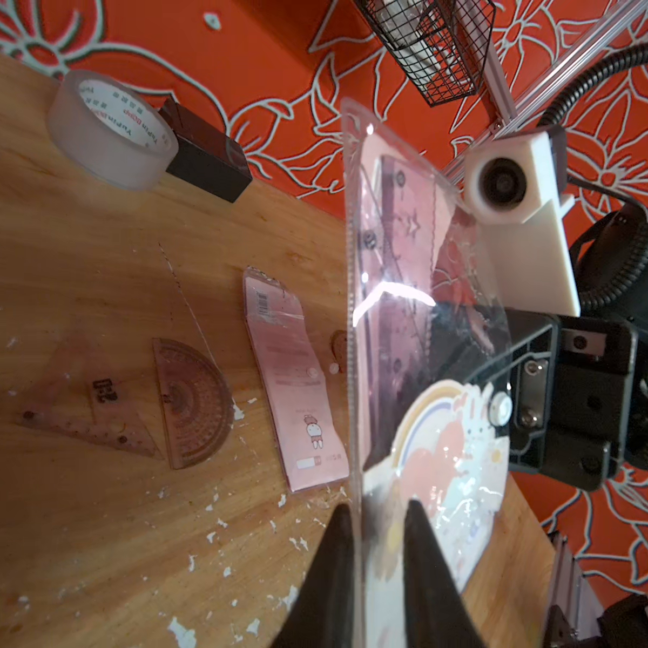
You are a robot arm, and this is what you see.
[request] If the gripper pulled the tape roll sideways toward itself, which way would the tape roll slide, left or right, from the camera's view?
A. left
B. right
[reply] B. right
[request] If a left-to-right scan line sweeps across the photo, does it pass the gripper before or after the tape roll?
A. before
B. after
[reply] B. after
